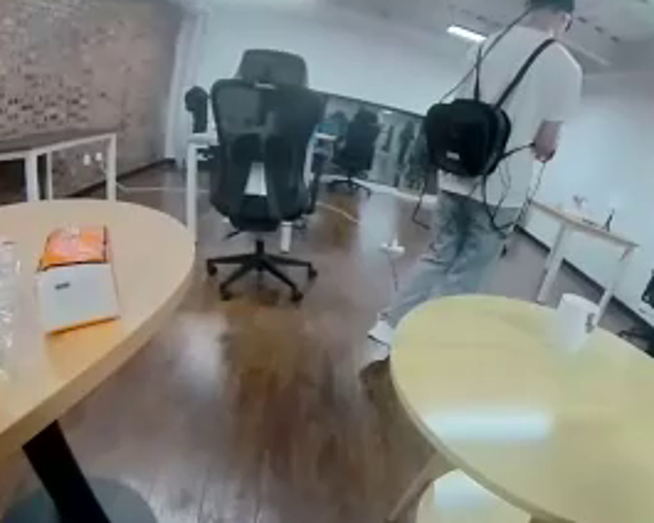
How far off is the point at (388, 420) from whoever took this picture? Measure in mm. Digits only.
1342
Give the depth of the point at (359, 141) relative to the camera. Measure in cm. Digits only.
594
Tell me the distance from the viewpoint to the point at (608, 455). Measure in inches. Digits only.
12
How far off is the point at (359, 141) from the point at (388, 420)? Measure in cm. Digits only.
518
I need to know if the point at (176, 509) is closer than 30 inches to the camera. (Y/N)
N.
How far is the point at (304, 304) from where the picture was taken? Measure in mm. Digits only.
2230
